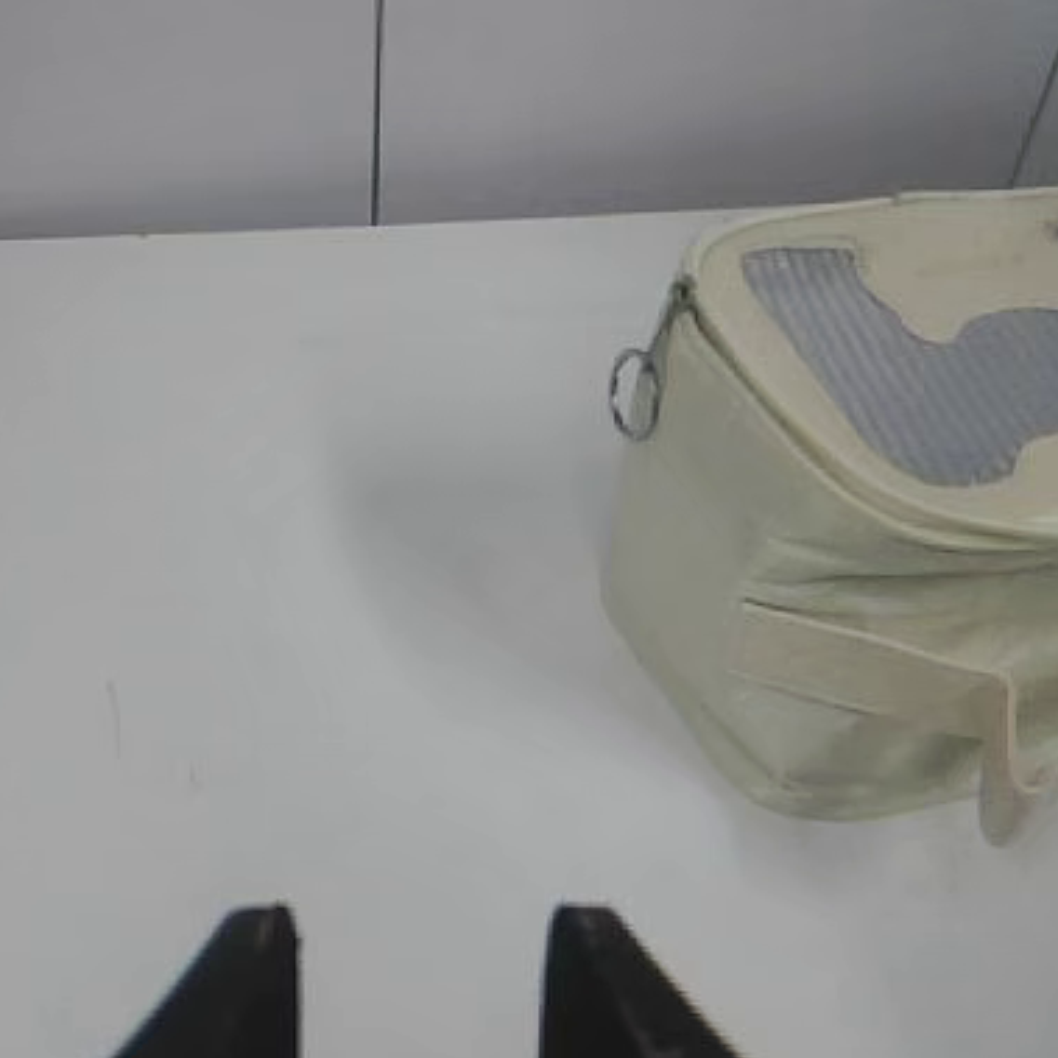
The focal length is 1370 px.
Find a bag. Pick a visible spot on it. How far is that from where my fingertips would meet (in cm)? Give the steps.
Where the fingertips would meet: at (419, 1030), depth ≈ 12.0 cm
Bag: at (956, 459), depth ≈ 35.7 cm
Forward = object depth - fingertip depth = 35.7 - 12.0 = 23.7 cm
Right of the fingertips ≈ 14.4 cm
Down from the fingertips ≈ -7.8 cm
Total distance = √(forward² + right² + down²) = √(23.7² + 14.4² + (-7.8)²) = 28.8 cm
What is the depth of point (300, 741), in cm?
45.4
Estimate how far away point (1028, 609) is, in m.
0.377
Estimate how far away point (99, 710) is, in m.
0.462
